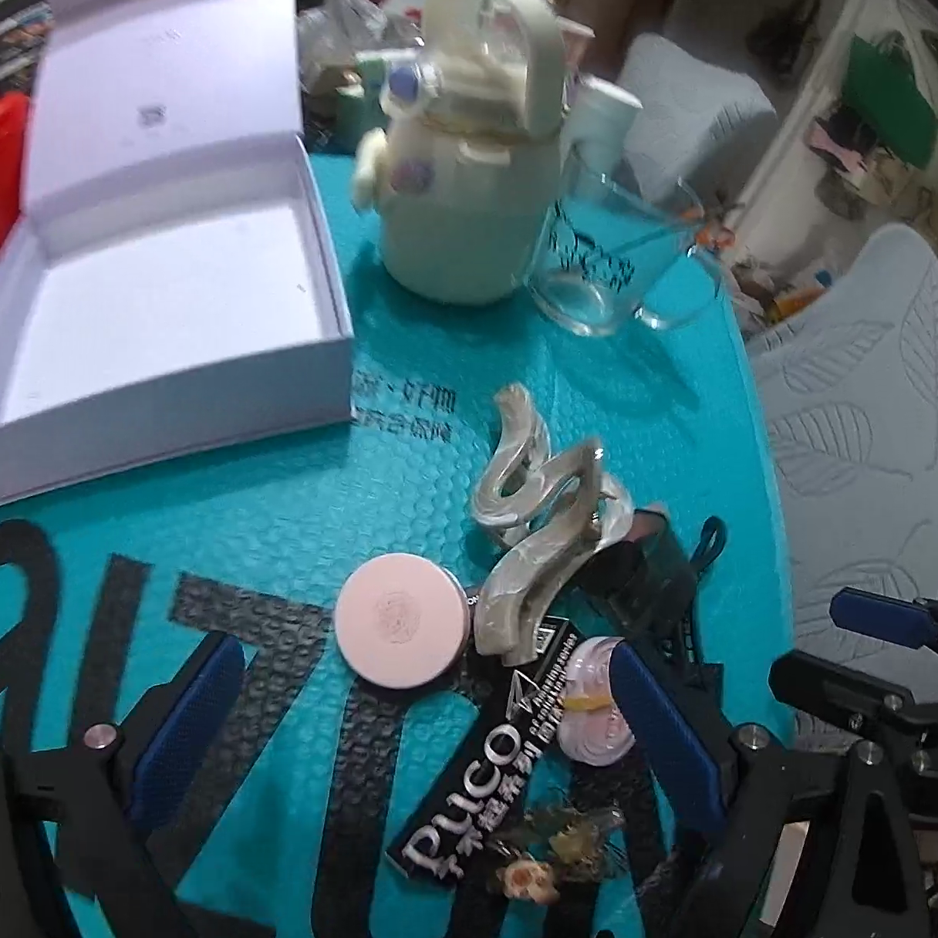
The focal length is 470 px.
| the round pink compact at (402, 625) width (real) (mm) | 51 |
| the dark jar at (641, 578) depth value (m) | 0.19 |
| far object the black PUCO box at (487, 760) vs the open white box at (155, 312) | open white box |
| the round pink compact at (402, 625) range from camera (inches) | 7 |
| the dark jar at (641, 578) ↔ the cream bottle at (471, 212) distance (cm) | 19 |
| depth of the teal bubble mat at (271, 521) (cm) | 21 |
